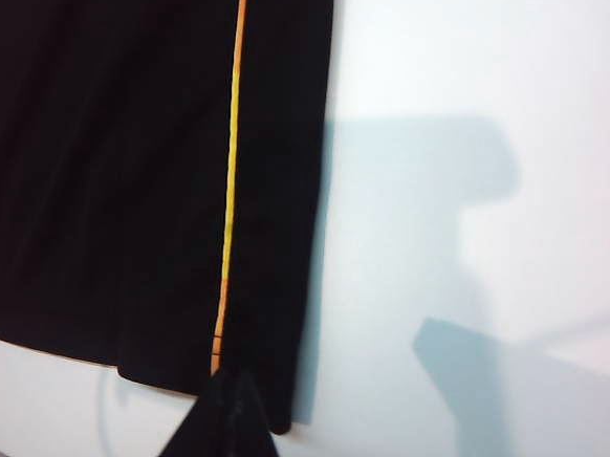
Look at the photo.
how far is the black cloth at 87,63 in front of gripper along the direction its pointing 16.9cm
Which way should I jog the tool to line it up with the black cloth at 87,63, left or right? left
